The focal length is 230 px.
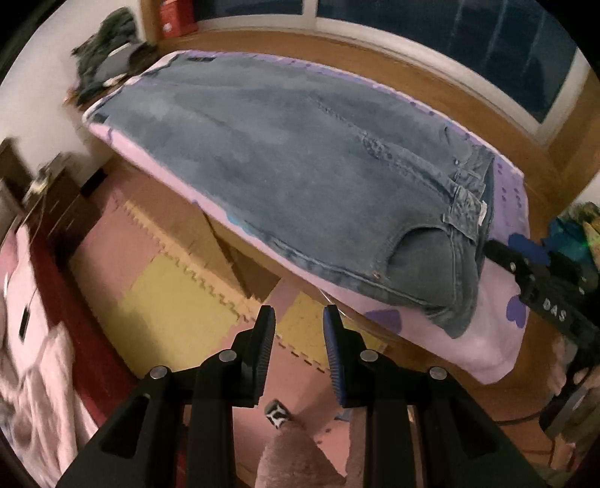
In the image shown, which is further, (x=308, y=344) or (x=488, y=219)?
(x=308, y=344)

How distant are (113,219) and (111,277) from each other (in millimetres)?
470

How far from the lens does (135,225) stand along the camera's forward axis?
121.4 centimetres

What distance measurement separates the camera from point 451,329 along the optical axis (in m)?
0.169

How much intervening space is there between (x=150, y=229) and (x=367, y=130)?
53.28 inches

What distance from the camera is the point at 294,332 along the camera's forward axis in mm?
924

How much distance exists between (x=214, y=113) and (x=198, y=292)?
0.912m

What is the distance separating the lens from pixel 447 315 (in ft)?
0.552

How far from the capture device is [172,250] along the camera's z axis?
1134 mm

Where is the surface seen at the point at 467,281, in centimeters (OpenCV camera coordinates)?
(15.7, 2.7, 17.4)

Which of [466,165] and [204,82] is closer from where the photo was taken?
[466,165]

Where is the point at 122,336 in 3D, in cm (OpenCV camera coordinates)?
(-94.7, 44.7, 91.3)

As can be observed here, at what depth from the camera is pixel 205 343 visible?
940 millimetres

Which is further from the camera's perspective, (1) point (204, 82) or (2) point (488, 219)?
(1) point (204, 82)

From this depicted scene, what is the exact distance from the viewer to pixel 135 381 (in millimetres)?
787

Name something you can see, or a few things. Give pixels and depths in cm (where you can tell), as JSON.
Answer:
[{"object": "red box", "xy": [176, 16]}, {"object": "foam puzzle-mat floor", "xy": [180, 293], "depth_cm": 104.0}, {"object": "jeans", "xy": [300, 180]}]

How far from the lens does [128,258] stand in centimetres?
111.5

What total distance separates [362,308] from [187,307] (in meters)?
1.024
